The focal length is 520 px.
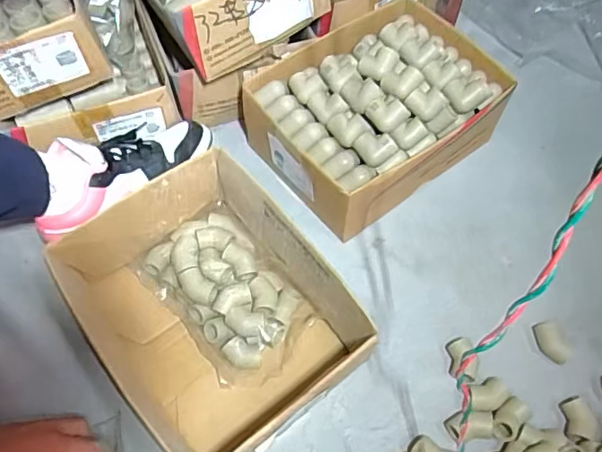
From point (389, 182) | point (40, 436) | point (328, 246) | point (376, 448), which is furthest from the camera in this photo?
point (328, 246)

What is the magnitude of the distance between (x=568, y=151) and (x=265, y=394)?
0.576 metres

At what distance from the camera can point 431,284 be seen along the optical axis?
685 millimetres

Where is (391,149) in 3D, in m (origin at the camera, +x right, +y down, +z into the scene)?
(0.108, -0.092, 0.630)

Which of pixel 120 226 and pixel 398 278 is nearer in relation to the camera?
pixel 120 226

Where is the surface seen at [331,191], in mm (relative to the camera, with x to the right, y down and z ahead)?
(38, -42, 638)

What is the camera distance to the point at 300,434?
0.589 meters

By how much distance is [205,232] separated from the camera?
2.154 feet

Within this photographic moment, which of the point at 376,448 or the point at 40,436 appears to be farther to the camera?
the point at 376,448

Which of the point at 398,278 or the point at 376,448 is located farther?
the point at 398,278

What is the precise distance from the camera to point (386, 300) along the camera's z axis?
0.673 metres

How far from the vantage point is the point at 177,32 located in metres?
0.660

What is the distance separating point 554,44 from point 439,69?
33.2cm

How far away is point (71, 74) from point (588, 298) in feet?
2.316

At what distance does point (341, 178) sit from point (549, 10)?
1.839 feet

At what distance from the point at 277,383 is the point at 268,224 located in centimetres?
18.5

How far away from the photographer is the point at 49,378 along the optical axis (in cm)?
63.1

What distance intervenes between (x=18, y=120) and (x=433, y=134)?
0.535 m

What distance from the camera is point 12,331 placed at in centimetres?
66.3

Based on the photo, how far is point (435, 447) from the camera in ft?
1.834

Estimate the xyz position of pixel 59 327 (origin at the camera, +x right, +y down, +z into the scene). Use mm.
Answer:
(-299, 126, 653)

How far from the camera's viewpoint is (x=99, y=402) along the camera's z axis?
0.605 metres

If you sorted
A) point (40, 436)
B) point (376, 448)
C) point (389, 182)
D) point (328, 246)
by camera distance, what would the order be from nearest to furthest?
point (40, 436), point (376, 448), point (389, 182), point (328, 246)
